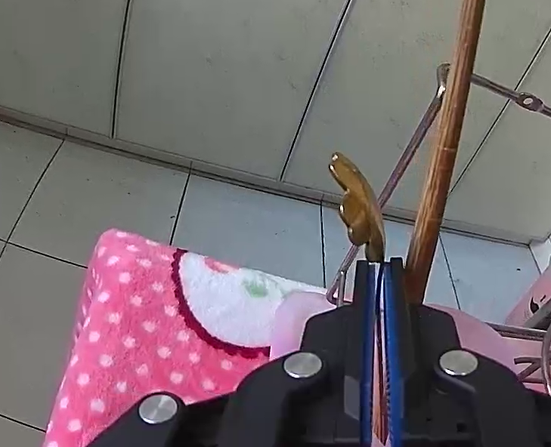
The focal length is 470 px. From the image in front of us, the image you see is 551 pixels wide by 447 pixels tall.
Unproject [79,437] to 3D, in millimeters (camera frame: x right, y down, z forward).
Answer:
(-112, 118, 222)

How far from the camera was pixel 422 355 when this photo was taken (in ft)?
0.281

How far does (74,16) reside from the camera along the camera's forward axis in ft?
2.600

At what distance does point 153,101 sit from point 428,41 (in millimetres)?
569

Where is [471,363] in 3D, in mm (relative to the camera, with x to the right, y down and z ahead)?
(34, 27, 77)

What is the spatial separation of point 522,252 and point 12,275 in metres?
1.287

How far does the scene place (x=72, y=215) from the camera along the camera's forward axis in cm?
91.1

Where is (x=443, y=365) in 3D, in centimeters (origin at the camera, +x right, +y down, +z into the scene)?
(2.9, 2.7, 7.8)

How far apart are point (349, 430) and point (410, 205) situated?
1.078 meters

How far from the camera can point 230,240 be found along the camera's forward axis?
0.992 metres

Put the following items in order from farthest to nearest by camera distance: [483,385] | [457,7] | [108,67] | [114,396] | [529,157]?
[529,157] → [108,67] → [457,7] → [114,396] → [483,385]

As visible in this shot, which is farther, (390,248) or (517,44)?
(390,248)

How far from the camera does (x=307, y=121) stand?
939 mm

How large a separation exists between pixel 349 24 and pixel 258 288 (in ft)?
2.043

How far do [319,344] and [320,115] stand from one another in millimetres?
876

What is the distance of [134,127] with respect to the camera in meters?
0.982

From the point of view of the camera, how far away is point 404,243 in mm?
1112

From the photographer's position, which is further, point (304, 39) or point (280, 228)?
point (280, 228)

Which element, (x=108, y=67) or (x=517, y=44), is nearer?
(x=517, y=44)

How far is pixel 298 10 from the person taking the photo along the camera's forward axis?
2.507ft

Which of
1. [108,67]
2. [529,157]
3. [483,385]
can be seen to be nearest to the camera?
[483,385]

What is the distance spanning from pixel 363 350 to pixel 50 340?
0.781 m

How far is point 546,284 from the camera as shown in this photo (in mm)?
885
